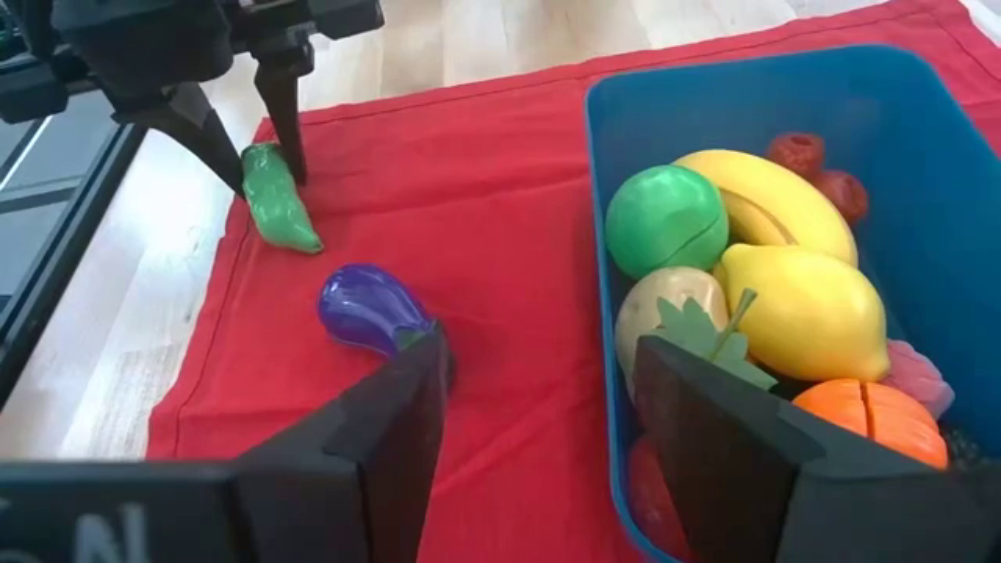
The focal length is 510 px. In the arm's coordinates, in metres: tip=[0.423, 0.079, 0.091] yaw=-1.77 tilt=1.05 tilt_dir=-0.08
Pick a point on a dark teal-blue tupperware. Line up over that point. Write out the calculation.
Dark teal-blue tupperware: at (939, 186)
Where the gripper would land: (579, 493)
Gap right in the picture ≈ 0.137 m
Gap up in the picture ≈ 0.082 m
Picture right, in the arm's axes = (cos(yaw), sin(yaw)) = (cos(-1.77), sin(-1.77)) = (-0.198, -0.980)
Picture up, in the arm's axes = (-sin(yaw), cos(yaw)) = (0.980, -0.198)
Move = gap right × picture right + gap up × picture up = 0.137 × (-0.198, -0.980) + 0.082 × (0.980, -0.198) = (0.053, -0.150) m
Goal = tip + move = (0.423, 0.079) + (0.053, -0.150) = (0.476, -0.071) m
Length of the move = √(0.053² + (-0.150)²) = 0.159 m
Lined up already (within 0.02 m)? 0.159 ≥ 0.02, so no
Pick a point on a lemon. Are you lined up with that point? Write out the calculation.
Lemon: at (806, 305)
Where the gripper would land: (579, 493)
Gap right in the picture ≈ 0.080 m
Gap up in the picture ≈ 0.042 m
Picture right, in the arm's axes = (cos(yaw), sin(yaw)) = (cos(-1.77), sin(-1.77)) = (-0.198, -0.980)
Picture up, in the arm's axes = (-sin(yaw), cos(yaw)) = (0.980, -0.198)
Move = gap right × picture right + gap up × picture up = 0.080 × (-0.198, -0.980) + 0.042 × (0.980, -0.198) = (0.025, -0.087) m
Goal = tip + move = (0.423, 0.079) + (0.025, -0.087) = (0.448, -0.008) m
Length of the move = √(0.025² + (-0.087)²) = 0.091 m
Lined up (within 0.02 m)? 0.091 ≥ 0.02, so no
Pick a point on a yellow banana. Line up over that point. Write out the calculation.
Yellow banana: at (768, 186)
Where the gripper would land: (579, 493)
Gap right in the picture ≈ 0.089 m
Gap up in the picture ≈ 0.104 m
Picture right, in the arm's axes = (cos(yaw), sin(yaw)) = (cos(-1.77), sin(-1.77)) = (-0.198, -0.980)
Picture up, in the arm's axes = (-sin(yaw), cos(yaw)) = (0.980, -0.198)
Move = gap right × picture right + gap up × picture up = 0.089 × (-0.198, -0.980) + 0.104 × (0.980, -0.198) = (0.084, -0.108) m
Goal = tip + move = (0.423, 0.079) + (0.084, -0.108) = (0.507, -0.029) m
Length of the move = √(0.084² + (-0.108)²) = 0.137 m
Lined up already (within 0.02 m)? 0.137 ≥ 0.02, so no
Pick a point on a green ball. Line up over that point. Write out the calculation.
Green ball: at (667, 219)
Where the gripper would land: (579, 493)
Gap right in the picture ≈ 0.045 m
Gap up in the picture ≈ 0.087 m
Picture right, in the arm's axes = (cos(yaw), sin(yaw)) = (cos(-1.77), sin(-1.77)) = (-0.198, -0.980)
Picture up, in the arm's axes = (-sin(yaw), cos(yaw)) = (0.980, -0.198)
Move = gap right × picture right + gap up × picture up = 0.045 × (-0.198, -0.980) + 0.087 × (0.980, -0.198) = (0.076, -0.061) m
Goal = tip + move = (0.423, 0.079) + (0.076, -0.061) = (0.499, 0.018) m
Length of the move = √(0.076² + (-0.061)²) = 0.097 m
Lined up already (within 0.02 m)? 0.097 ≥ 0.02, so no
